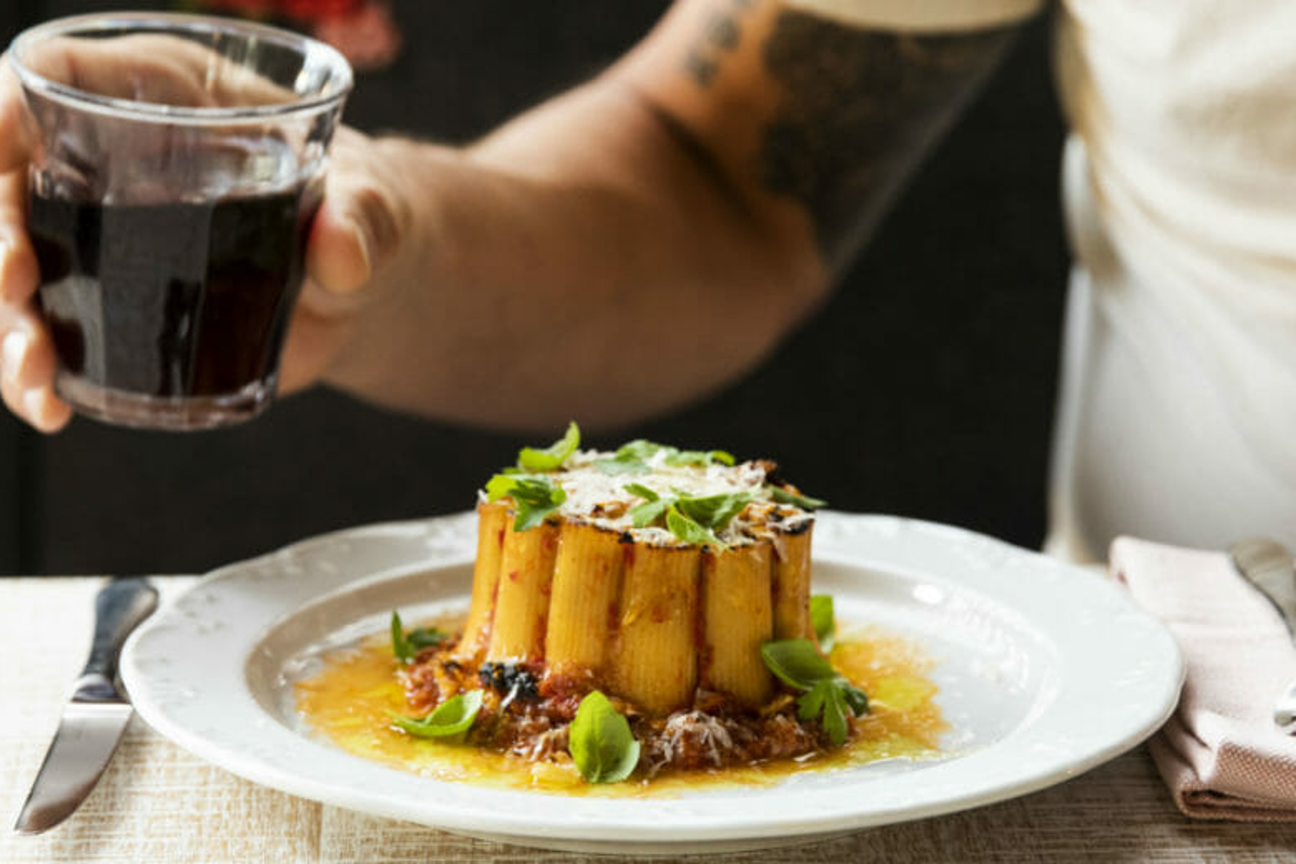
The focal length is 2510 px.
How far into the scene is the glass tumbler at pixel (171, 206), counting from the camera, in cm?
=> Depth: 66.6 centimetres.
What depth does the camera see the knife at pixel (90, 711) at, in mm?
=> Roughly 644 millimetres from the viewpoint.
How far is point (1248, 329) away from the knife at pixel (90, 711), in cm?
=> About 42.8 centimetres apart.
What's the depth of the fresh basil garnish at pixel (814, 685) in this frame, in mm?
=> The depth is 635 millimetres.
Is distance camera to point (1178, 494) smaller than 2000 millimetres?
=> Yes.
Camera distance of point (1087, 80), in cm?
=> The depth is 94.7 centimetres.
